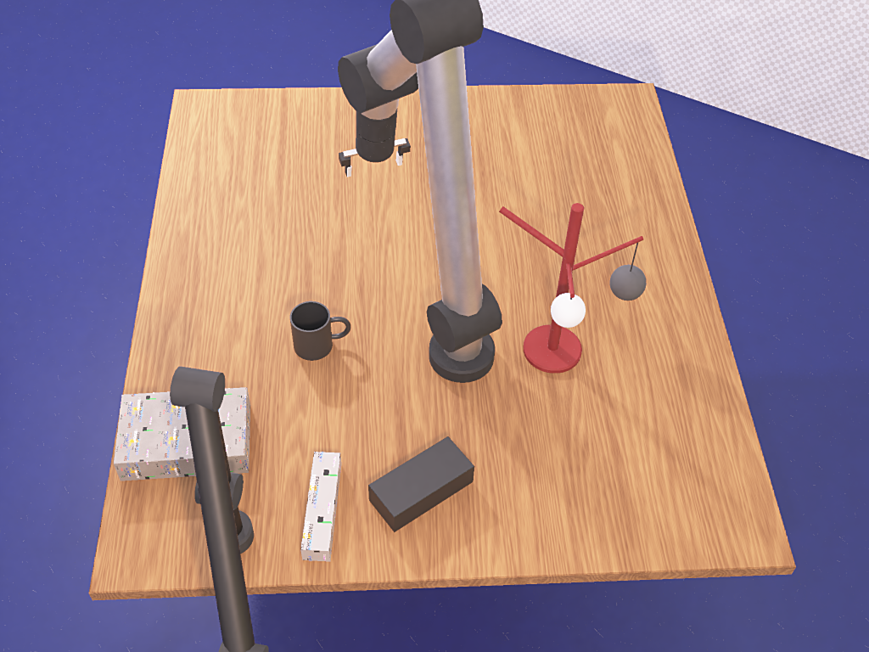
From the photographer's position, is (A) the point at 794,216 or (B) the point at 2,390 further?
(A) the point at 794,216

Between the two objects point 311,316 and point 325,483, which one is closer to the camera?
point 325,483

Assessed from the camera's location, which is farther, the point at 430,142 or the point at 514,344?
the point at 514,344

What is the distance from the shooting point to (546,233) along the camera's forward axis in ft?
7.105

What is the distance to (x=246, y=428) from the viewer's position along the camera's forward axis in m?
1.786

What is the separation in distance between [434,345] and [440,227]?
29.8 centimetres

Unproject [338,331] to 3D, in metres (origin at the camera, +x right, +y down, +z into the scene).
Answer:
(-0.184, 0.011, 1.986)

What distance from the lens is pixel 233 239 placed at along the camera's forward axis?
6.997 feet

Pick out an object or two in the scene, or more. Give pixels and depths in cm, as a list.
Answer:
- mug [316,339]: 189.5 cm
- ball [628,283]: 188.5 cm

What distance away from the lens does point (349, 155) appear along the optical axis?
1.865m

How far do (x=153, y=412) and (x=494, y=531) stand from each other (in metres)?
0.618

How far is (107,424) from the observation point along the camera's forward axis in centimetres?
274.9

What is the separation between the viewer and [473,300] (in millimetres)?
1798

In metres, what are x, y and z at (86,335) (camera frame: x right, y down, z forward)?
(-0.981, 0.028, 2.936)

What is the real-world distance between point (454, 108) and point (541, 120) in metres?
0.881

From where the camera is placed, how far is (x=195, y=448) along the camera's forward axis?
1.392 m

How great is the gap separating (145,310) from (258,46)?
81.01 inches

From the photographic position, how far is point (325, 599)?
2.451 meters
